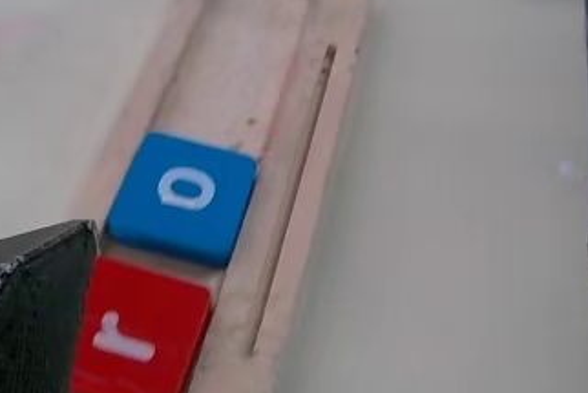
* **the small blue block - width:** 3.1 centimetres
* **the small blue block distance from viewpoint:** 17.9 centimetres
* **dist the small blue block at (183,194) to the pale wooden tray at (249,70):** 5.1 centimetres
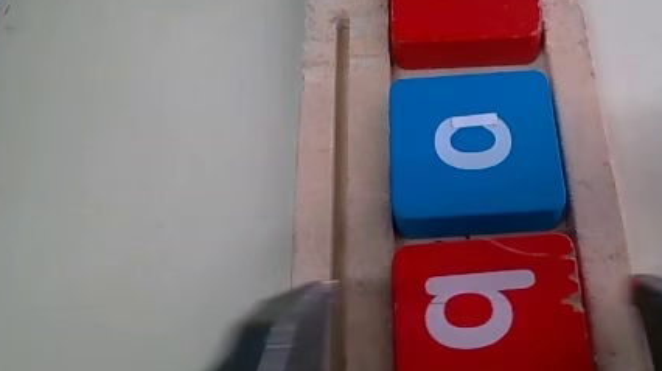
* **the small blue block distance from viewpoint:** 11.5 centimetres
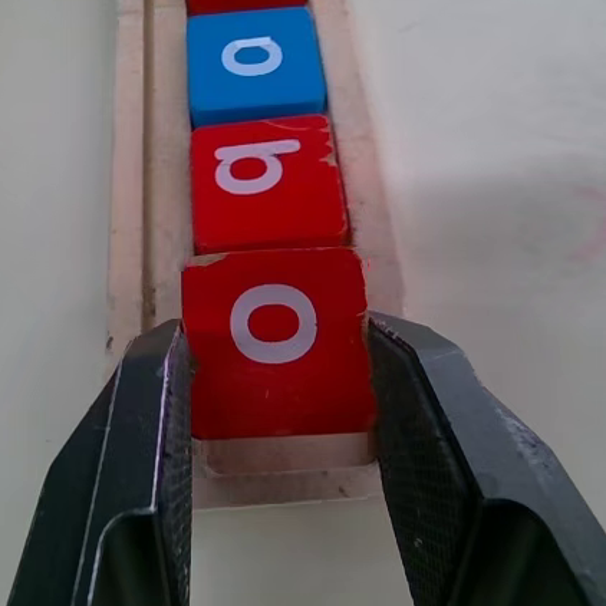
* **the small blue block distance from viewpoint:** 13.5 centimetres
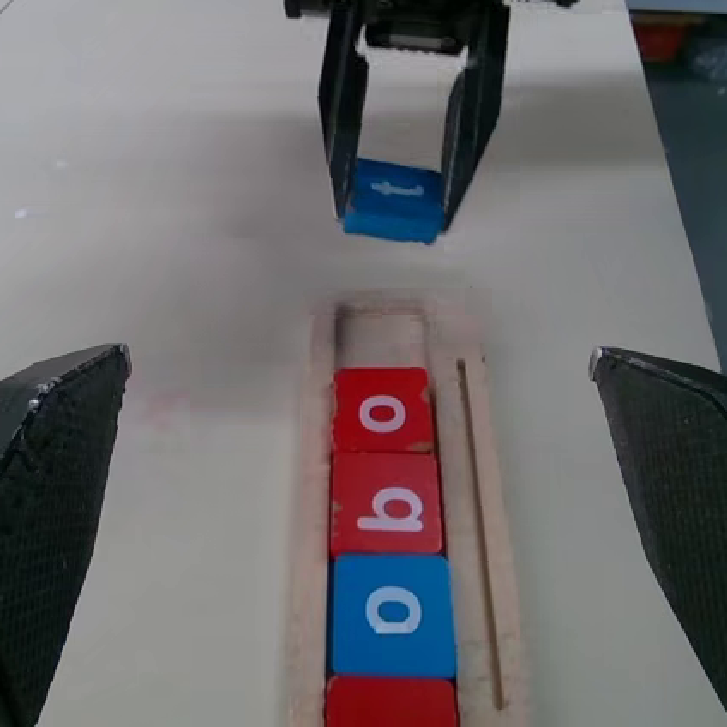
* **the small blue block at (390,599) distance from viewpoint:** 17.5 centimetres
